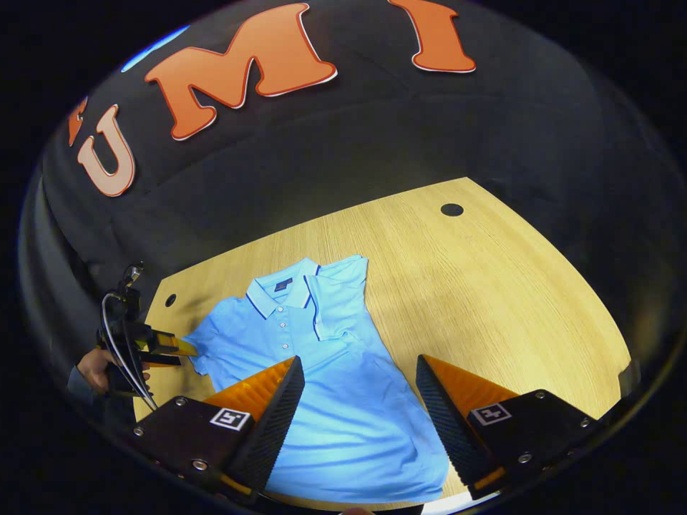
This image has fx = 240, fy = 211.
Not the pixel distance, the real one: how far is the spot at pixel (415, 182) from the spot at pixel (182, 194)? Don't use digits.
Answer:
Five hundred eighty-six millimetres
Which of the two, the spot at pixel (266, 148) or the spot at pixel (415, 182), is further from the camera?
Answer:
The spot at pixel (415, 182)
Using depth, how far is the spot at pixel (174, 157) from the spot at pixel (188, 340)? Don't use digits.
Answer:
Four hundred fifty-seven millimetres
